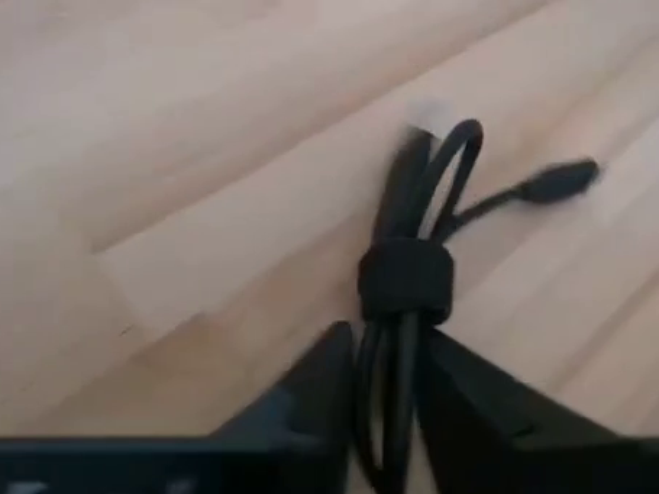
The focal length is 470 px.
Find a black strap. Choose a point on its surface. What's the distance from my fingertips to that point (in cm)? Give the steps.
Where the fingertips would meet: at (384, 346), depth ≈ 11.0 cm
Black strap: at (406, 280), depth ≈ 8.2 cm
Forward = object depth − fingertip depth = 8.2 − 11.0 = -2.8 cm
Right of the fingertips ≈ 0.1 cm
Down from the fingertips ≈ -1.6 cm
Distance = √(forward² + right² + down²) = √((-2.8)² + 0.1² + (-1.6)²) = 3.2 cm
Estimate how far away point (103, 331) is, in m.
0.08
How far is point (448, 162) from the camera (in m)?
0.09
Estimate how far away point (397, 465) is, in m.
0.08
